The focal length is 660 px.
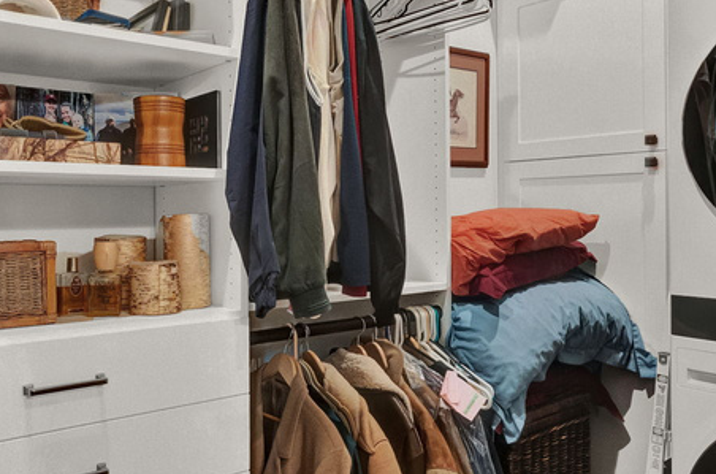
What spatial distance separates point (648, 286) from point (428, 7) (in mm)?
1105

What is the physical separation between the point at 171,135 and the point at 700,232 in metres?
1.30

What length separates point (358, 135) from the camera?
1.52m

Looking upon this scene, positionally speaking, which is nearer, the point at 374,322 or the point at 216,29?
the point at 216,29

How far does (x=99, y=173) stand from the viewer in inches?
47.7

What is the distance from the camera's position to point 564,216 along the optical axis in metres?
2.22

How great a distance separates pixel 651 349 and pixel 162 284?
160 centimetres

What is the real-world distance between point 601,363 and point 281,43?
1597 millimetres

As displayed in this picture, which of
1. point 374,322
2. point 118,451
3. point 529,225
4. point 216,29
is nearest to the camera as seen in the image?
point 118,451

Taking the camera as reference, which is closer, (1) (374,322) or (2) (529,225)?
(1) (374,322)

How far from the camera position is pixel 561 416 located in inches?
85.3

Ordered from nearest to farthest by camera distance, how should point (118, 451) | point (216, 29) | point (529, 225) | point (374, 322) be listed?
1. point (118, 451)
2. point (216, 29)
3. point (374, 322)
4. point (529, 225)

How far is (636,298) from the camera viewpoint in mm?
2258

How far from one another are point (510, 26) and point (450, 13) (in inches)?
28.5

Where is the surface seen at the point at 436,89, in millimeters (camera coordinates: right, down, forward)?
(215, -441, 2001)

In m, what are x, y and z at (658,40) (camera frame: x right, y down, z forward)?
(0.87, -0.59, 2.10)

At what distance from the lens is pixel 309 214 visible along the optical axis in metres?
1.31

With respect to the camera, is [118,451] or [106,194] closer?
[118,451]

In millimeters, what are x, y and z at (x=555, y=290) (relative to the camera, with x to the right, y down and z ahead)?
(576, 160, 2123)

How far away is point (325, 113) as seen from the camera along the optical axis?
1.47 meters

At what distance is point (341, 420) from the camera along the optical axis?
1.49 meters

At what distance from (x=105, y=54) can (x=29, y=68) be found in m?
0.24

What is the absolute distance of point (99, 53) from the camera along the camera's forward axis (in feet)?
4.22
